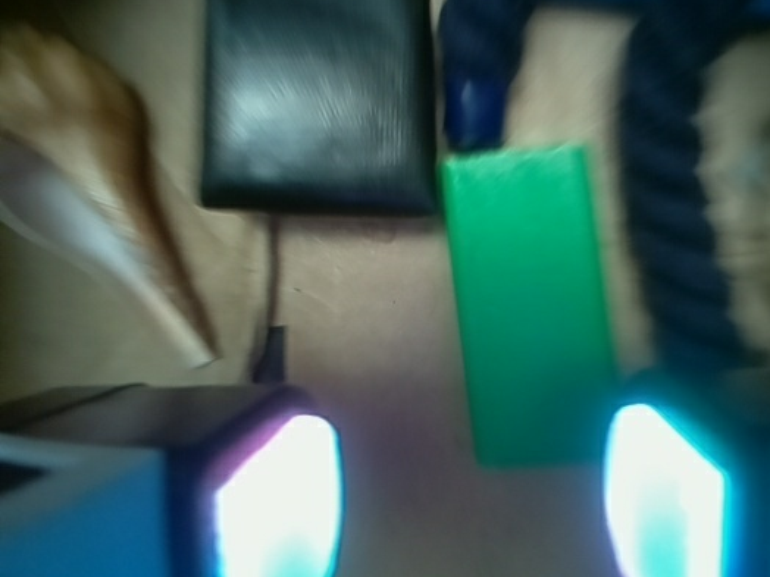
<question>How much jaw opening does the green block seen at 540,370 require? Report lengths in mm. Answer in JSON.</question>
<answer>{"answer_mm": 29}</answer>
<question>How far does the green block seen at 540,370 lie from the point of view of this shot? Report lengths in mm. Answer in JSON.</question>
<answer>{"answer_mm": 95}</answer>
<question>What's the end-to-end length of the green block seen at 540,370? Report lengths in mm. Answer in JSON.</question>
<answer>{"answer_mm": 62}</answer>
